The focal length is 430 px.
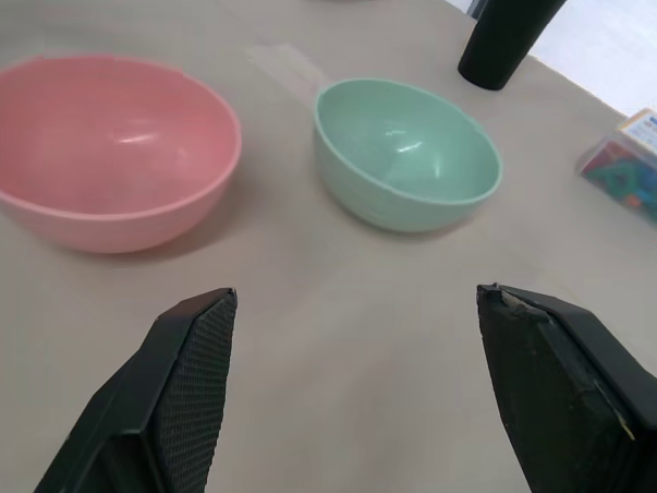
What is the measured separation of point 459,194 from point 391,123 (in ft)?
0.258

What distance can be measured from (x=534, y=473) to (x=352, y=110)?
28.7 centimetres

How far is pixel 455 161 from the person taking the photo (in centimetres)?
35.6

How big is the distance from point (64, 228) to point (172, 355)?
0.161m

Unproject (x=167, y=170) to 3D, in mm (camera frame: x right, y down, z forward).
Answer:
(-109, -51, 286)

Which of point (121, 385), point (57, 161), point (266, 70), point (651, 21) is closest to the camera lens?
point (121, 385)

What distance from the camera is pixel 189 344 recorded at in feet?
0.228

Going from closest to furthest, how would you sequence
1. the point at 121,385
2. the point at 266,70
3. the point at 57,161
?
the point at 121,385, the point at 57,161, the point at 266,70

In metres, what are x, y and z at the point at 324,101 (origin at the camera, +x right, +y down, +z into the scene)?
(-0.003, -0.099, 0.294)

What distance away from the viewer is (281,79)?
415 millimetres

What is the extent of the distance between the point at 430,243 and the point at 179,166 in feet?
0.623

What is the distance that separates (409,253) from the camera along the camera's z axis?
1.020 ft

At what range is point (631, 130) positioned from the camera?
16.49 inches

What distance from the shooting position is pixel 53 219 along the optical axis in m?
0.185

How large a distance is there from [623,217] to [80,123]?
489 mm

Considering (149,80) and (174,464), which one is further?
(149,80)

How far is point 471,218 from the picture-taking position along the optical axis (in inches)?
14.19

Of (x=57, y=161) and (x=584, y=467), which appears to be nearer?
(x=584, y=467)

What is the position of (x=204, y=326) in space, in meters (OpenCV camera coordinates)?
(-0.023, 0.015, 0.078)

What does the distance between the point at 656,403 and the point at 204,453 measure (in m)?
0.070

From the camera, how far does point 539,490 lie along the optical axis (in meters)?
0.072

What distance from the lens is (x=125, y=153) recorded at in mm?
278

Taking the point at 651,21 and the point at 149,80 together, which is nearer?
the point at 149,80
